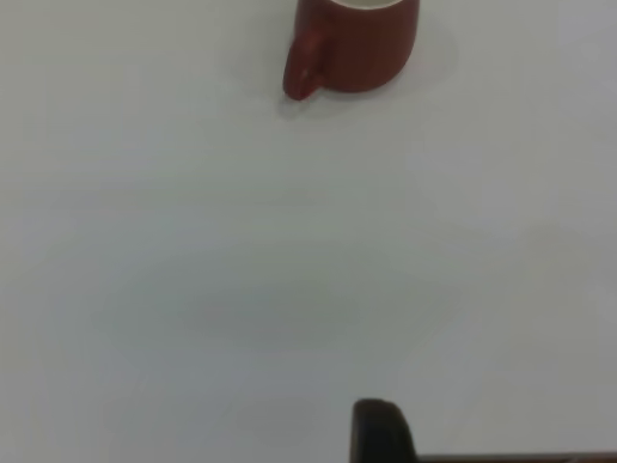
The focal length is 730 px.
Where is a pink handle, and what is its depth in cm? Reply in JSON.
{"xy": [304, 78], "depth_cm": 54.5}
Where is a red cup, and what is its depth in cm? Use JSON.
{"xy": [354, 32], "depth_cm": 50.9}
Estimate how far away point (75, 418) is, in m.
0.476
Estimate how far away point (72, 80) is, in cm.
59.3
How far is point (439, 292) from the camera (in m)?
0.508
